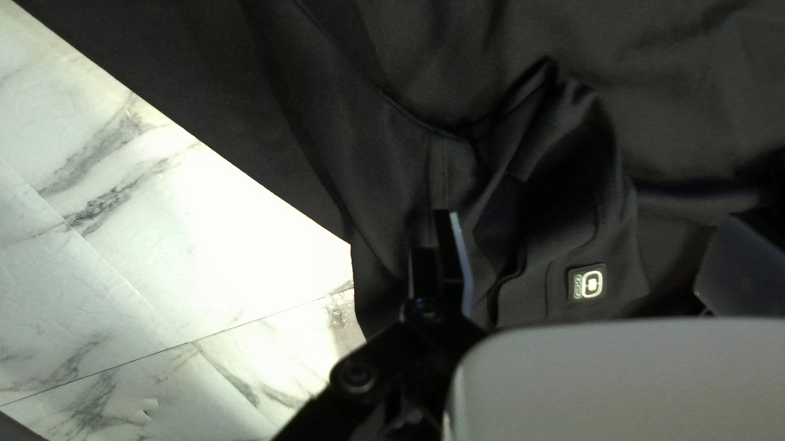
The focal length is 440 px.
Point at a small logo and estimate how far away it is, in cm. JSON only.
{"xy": [587, 282], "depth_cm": 24.5}
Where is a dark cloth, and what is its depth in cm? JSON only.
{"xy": [393, 109], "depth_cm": 19.0}
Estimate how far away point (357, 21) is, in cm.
17.4
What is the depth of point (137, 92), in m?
0.18
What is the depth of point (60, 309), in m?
0.26
